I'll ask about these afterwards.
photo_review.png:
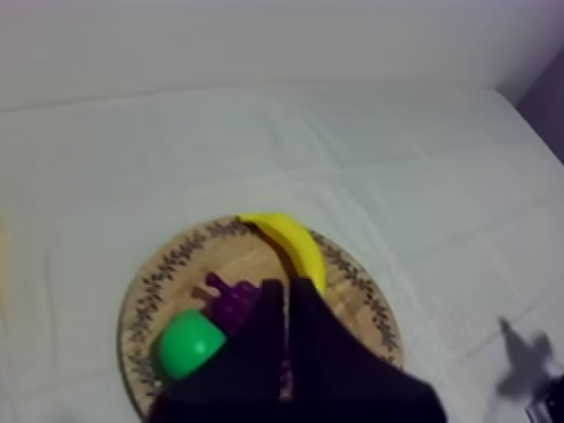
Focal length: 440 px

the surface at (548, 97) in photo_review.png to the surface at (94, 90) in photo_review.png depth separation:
0.87 meters
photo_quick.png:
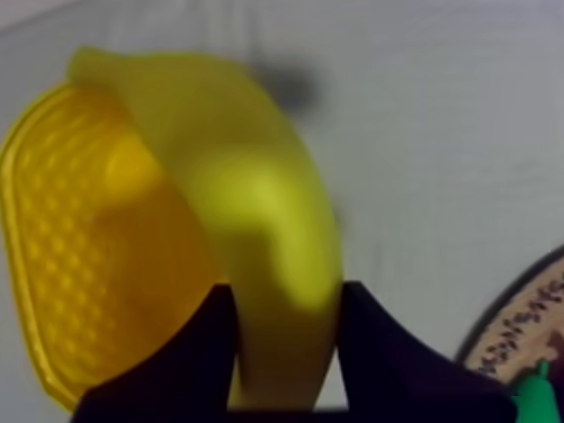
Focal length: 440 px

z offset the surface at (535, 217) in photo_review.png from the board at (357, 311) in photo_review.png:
0.30 meters
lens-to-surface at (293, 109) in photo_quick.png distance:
0.34 meters
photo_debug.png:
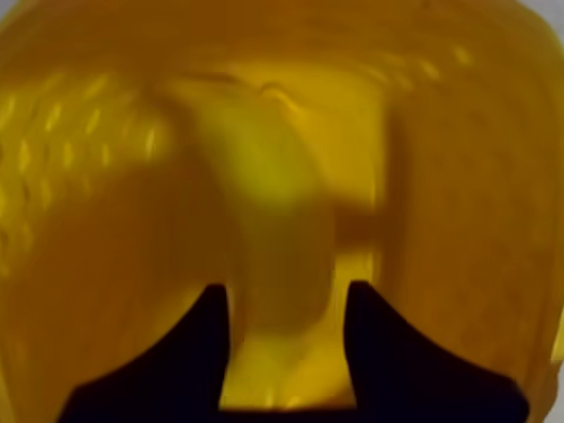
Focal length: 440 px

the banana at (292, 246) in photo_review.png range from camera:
0.52 meters
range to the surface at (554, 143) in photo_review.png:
1.52 meters
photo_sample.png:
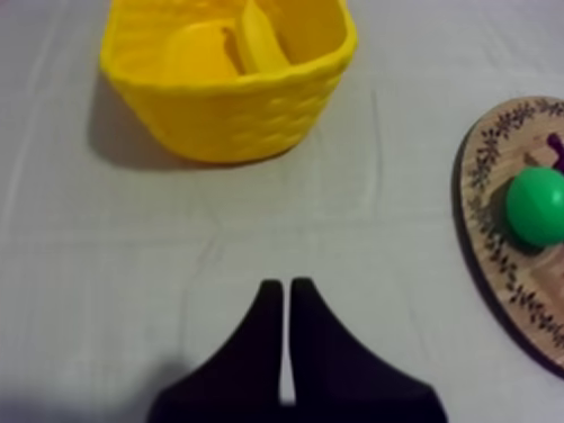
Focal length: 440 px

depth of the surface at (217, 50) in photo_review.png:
0.68 meters
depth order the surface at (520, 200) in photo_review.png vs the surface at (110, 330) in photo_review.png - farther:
the surface at (520, 200) in photo_review.png
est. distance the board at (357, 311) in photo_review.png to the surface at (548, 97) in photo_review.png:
1.51 meters
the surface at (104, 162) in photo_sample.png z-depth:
0.39 meters
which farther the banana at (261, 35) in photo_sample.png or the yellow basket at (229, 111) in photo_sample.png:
the banana
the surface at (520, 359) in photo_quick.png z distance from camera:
0.30 meters
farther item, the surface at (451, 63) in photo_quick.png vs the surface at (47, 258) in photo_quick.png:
the surface at (451, 63) in photo_quick.png
